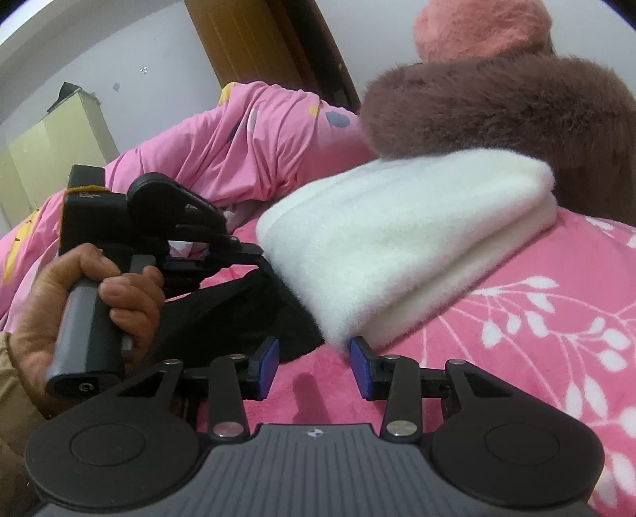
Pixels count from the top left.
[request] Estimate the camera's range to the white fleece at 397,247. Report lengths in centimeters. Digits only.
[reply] 16.4
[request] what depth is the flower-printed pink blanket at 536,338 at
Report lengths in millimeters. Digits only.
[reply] 115
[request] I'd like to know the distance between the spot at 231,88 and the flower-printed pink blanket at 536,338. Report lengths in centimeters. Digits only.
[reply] 60.5
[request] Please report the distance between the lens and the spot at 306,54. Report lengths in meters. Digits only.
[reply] 1.960
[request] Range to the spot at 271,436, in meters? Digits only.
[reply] 0.055
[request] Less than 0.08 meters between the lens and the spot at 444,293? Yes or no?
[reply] no
